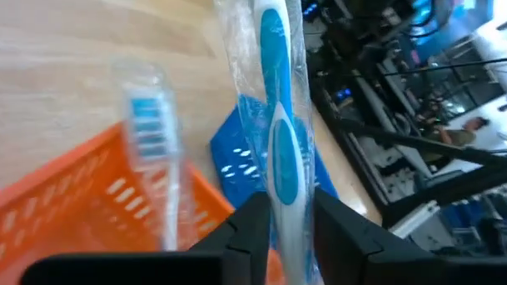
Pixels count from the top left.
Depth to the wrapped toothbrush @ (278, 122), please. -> 92 mm.
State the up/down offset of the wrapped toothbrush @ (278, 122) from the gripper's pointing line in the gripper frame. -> Up: 33 mm.
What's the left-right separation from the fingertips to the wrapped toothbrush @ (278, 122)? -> Left: 5 mm.
